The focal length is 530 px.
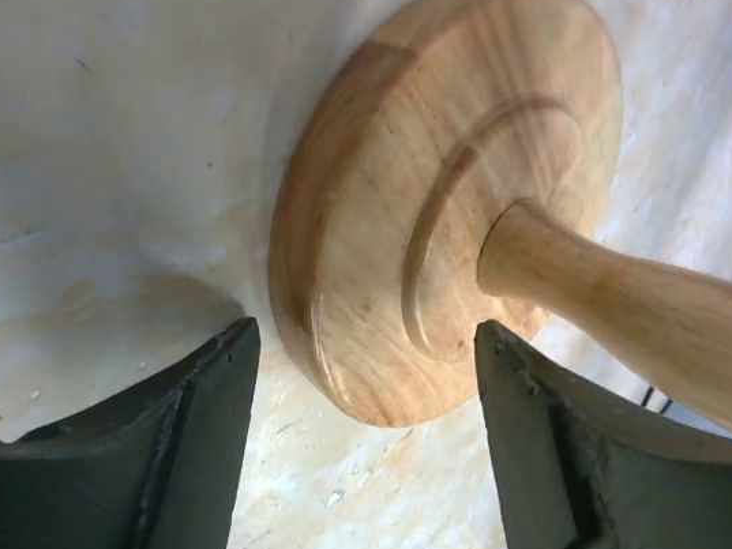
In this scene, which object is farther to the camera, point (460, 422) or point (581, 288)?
point (460, 422)

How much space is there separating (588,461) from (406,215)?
85 millimetres

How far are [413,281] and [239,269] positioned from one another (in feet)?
0.163

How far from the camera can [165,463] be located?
83 mm

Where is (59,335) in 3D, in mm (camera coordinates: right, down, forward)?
(-68, 14, 117)

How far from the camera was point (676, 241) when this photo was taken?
39.7cm

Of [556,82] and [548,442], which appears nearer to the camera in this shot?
[548,442]

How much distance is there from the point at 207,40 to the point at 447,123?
0.209 ft

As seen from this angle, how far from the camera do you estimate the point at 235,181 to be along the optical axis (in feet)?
0.425

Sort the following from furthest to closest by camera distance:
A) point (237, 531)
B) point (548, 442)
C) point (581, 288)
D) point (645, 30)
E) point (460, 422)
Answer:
point (460, 422) → point (645, 30) → point (237, 531) → point (581, 288) → point (548, 442)

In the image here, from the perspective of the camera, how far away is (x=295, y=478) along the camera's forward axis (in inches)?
7.91

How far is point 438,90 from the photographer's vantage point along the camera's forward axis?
135 millimetres

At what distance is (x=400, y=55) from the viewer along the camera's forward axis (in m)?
0.131

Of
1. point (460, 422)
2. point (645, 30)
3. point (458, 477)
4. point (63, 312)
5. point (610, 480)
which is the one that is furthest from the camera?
point (458, 477)

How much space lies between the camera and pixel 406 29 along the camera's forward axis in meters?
0.135

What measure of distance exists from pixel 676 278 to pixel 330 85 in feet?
0.358

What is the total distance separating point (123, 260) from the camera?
0.392 ft

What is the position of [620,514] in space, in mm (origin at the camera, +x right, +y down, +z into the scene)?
(31, 29, 65)

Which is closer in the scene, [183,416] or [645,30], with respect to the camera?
[183,416]

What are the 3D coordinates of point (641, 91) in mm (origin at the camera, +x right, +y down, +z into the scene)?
(132, -88, 252)

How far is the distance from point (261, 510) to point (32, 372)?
10.8 cm

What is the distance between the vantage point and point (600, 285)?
156 millimetres

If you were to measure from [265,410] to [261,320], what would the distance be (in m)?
0.036
